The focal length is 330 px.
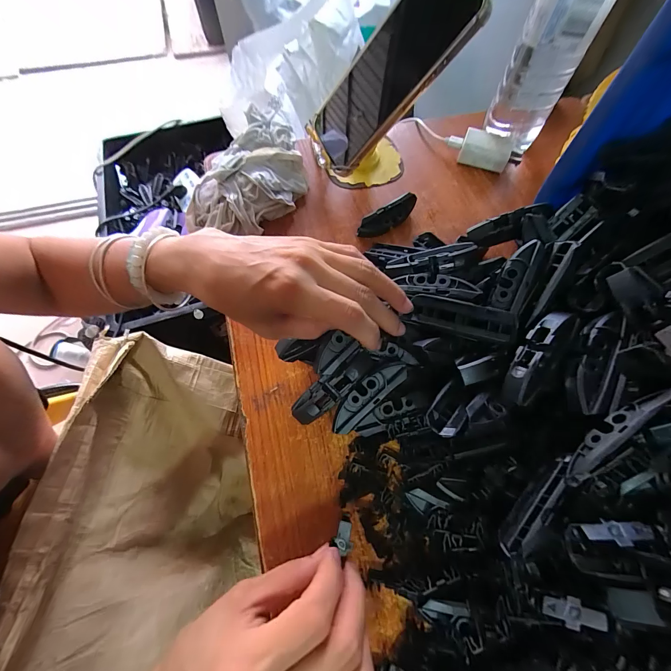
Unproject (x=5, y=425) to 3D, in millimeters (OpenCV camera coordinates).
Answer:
(-232, 63, 229)

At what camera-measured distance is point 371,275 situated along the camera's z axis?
211 mm

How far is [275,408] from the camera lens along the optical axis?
0.860 ft

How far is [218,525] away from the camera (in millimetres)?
496

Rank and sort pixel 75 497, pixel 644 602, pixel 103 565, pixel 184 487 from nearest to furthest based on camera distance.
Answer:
1. pixel 644 602
2. pixel 75 497
3. pixel 103 565
4. pixel 184 487

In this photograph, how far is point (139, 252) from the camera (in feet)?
0.76

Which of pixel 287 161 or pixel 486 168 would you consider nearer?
pixel 287 161

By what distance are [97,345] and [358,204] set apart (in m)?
0.33

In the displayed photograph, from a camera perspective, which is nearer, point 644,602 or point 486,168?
point 644,602

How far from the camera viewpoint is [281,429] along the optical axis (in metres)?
0.26

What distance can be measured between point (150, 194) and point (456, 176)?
79.1 centimetres

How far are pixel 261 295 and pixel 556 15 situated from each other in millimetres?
366

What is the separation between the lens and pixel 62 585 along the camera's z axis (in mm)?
329

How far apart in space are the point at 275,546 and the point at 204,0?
197.3 centimetres

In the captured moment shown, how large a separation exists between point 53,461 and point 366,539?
11.80 inches

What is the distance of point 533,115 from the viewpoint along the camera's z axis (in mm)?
365

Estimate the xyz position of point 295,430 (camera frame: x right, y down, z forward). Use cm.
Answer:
(-3.2, 7.5, 25.5)

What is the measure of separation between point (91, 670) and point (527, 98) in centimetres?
71.8

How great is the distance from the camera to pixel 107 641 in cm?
32.1

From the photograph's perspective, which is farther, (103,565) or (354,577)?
(103,565)

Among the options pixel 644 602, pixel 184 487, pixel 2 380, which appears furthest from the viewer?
pixel 184 487

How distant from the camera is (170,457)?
0.45 metres

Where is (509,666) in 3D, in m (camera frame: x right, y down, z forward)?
(0.092, 0.175, 0.172)
